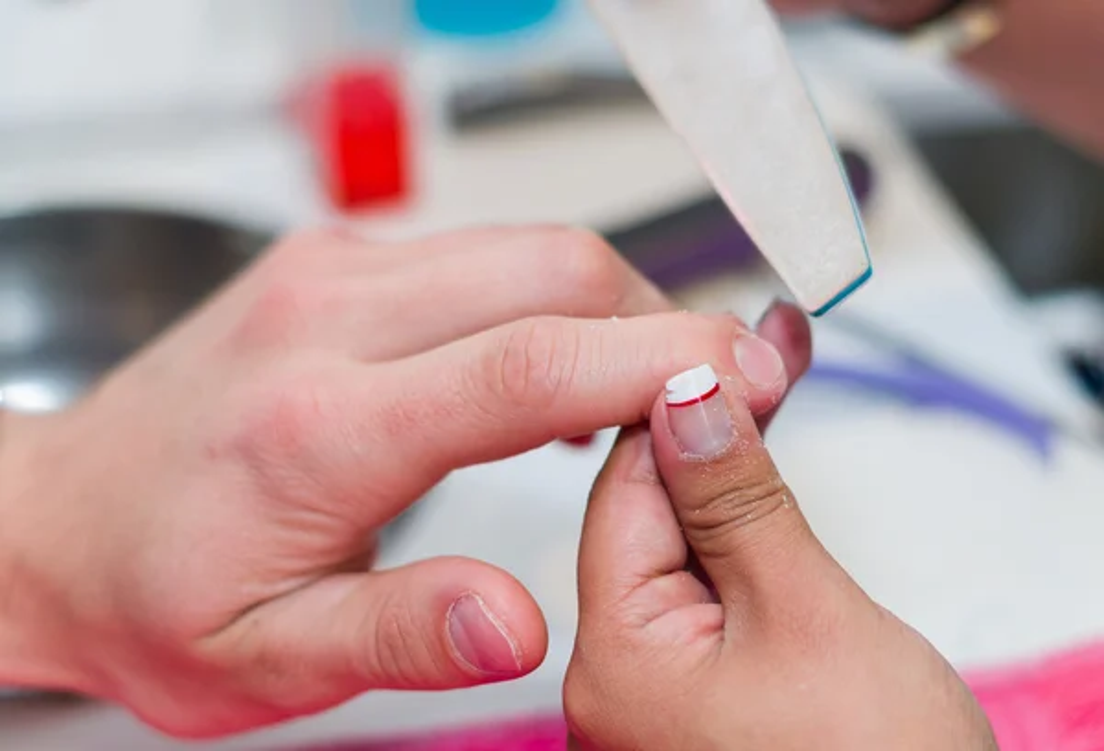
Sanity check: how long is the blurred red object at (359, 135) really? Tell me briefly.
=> Estimated 1.8 inches.
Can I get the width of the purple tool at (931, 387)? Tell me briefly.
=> Best guess: 0.4 inches.
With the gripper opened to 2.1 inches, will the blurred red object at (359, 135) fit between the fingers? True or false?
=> true
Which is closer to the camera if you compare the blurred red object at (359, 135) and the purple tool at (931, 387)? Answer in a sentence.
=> The nearer one is the purple tool.
